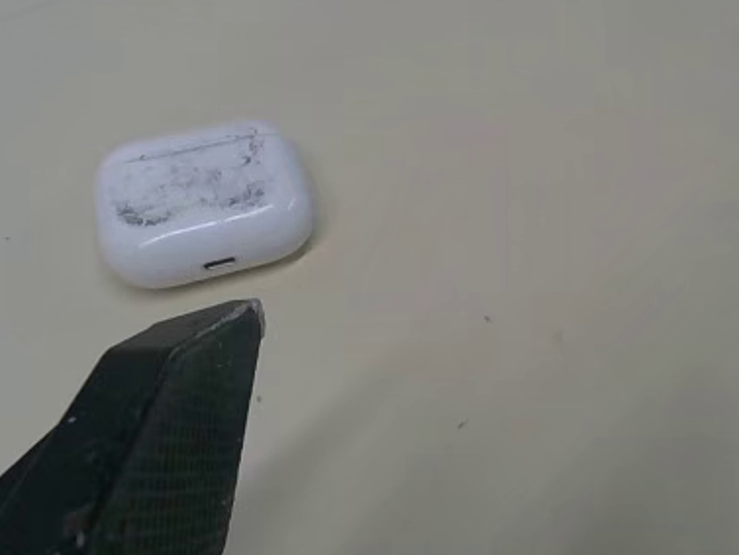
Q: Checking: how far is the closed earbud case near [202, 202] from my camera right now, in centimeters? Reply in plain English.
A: Seen from the camera, the closed earbud case near [202, 202] lies at a depth of 19.8 centimetres.
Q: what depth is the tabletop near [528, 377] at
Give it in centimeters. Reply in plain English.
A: The tabletop near [528, 377] has a depth from the camera of 18.3 centimetres.
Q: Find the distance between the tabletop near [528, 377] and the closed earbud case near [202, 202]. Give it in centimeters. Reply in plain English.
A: The actual distance between the tabletop near [528, 377] and the closed earbud case near [202, 202] is close to 9.1 centimetres.
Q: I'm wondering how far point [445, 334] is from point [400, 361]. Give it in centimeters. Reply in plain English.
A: From point [400, 361] to point [445, 334] it is 1.4 centimetres.
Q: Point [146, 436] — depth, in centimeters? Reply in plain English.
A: The camera sees point [146, 436] at a depth of 7.0 centimetres.
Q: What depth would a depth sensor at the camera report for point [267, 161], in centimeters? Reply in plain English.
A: The z-distance from the camera to point [267, 161] is 20.8 centimetres.
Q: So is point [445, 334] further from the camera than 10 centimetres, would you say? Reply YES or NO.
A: YES
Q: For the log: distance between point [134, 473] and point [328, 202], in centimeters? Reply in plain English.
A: A string stretched from point [134, 473] to point [328, 202] would measure 17.3 centimetres.
